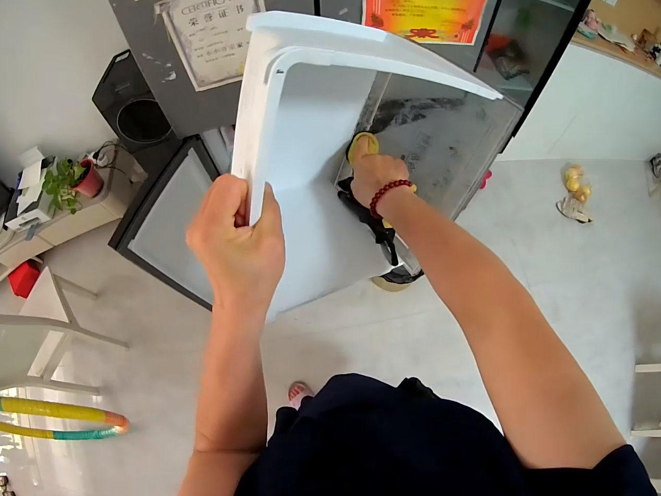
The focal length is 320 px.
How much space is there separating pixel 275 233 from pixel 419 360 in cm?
124.5

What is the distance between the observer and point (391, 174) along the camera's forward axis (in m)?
0.44

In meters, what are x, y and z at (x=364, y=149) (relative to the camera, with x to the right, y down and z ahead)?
(0.054, -0.160, 0.506)

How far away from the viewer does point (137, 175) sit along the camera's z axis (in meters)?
1.51

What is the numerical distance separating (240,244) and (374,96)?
37.6 centimetres

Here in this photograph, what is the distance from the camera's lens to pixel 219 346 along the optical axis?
0.26 m

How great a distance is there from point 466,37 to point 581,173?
63.61 inches

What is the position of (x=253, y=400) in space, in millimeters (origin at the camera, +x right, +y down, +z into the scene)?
(-76, 144, 279)

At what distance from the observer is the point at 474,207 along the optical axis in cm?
163.9

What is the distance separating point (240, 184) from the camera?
0.22m

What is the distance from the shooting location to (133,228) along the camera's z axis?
713mm

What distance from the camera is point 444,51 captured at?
2.093ft

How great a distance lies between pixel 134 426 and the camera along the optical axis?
1.27 m

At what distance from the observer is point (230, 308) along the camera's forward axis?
248 millimetres

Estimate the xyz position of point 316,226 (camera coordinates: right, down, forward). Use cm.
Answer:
(-2.1, -3.4, 50.2)
